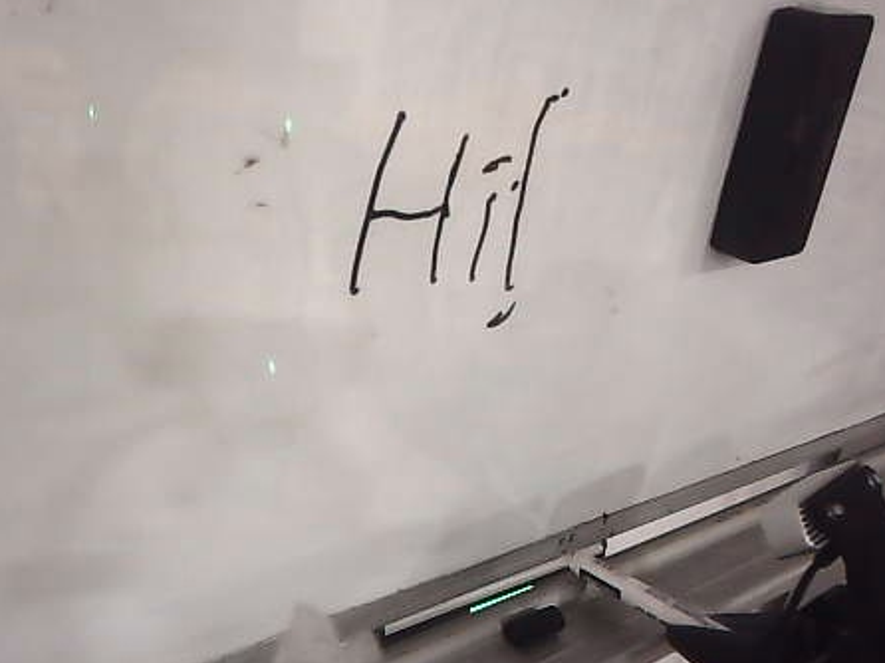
Operator: If someone looks at a mirrored copy of this photo, which side, left or right, should they search for the black eraser seen at x=812, y=50?
Robot: left
Operator: If an object sitting exactly at the photo's centre swapped places with the black eraser seen at x=812, y=50, which way would the black eraser seen at x=812, y=50 move, right or left?
Robot: left
Operator: If this photo were flipped top to bottom, which half would the part of the whiteboard seen at x=64, y=407 appear in, left or right?
Robot: left
